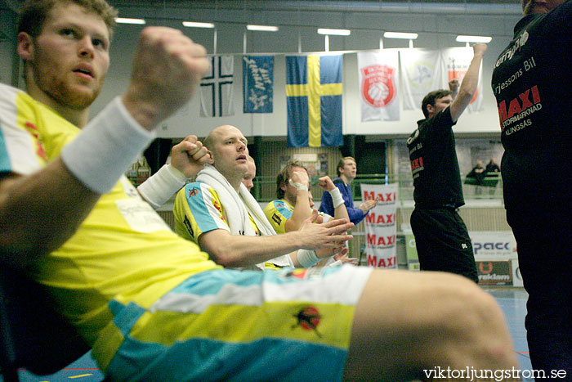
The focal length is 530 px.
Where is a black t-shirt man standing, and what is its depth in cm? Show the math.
Position in the image: (441, 179)
Edges: (438, 269), (474, 45)
Apparent size = √((474 − 438)² + (269 − 45)²) = 227 px
Physical size ≈ 137.2 cm
Depth = focal length × physical size ÷ apparent size = 530 × 137.2 ÷ 227 = 320.3 cm
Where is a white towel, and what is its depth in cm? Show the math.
Position in the image: (240, 209)
Edges: (204, 166), (287, 266)
Apparent size = √((287 − 204)² + (266 − 166)²) = 130 px
Physical size ≈ 61.8 cm
Depth = focal length × physical size ÷ apparent size = 530 × 61.8 ÷ 130 = 252.0 cm
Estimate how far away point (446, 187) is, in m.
3.179
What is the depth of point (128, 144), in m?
1.263
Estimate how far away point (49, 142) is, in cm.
146.2
